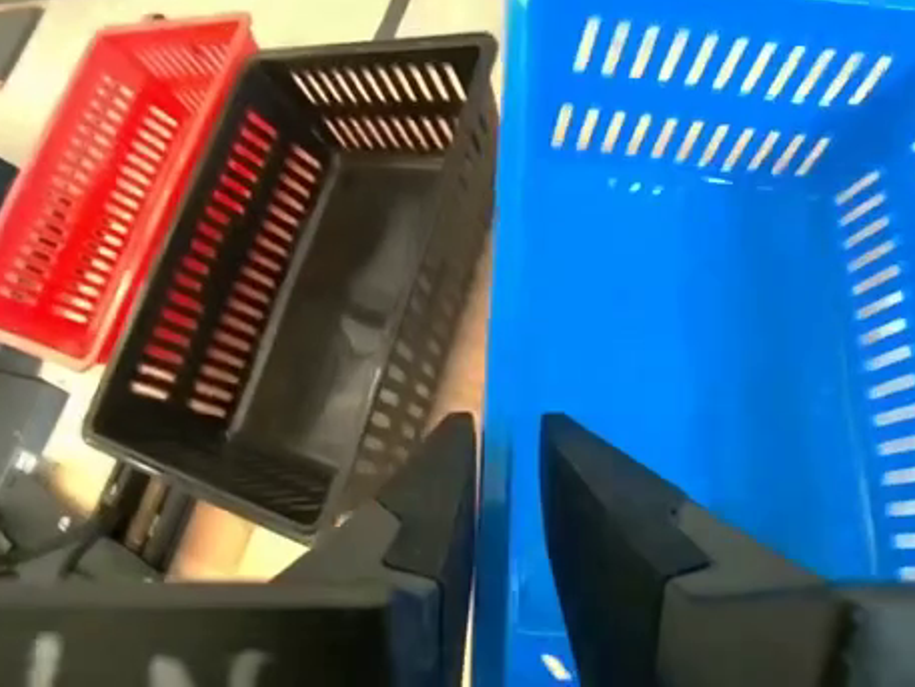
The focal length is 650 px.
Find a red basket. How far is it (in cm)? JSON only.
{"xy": [85, 217], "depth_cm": 32.2}
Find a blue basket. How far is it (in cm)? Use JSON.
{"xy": [793, 273], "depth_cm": 20.3}
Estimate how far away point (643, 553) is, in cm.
6.2
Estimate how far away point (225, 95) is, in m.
0.27
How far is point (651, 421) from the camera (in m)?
0.18
